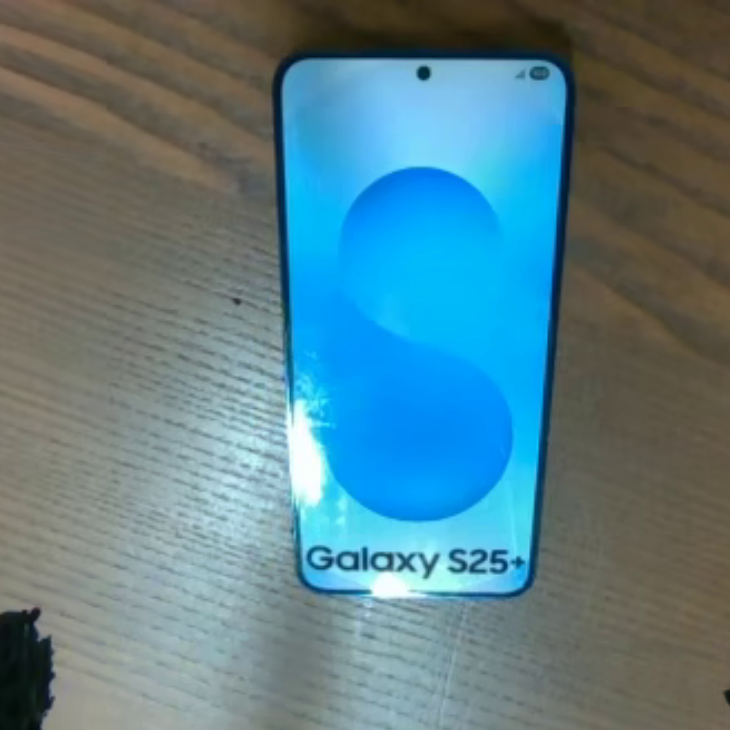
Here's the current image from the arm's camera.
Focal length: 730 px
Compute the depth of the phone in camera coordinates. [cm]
18.4 centimeters.

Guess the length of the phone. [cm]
15.6 centimeters.

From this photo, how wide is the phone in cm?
7.5 centimeters.

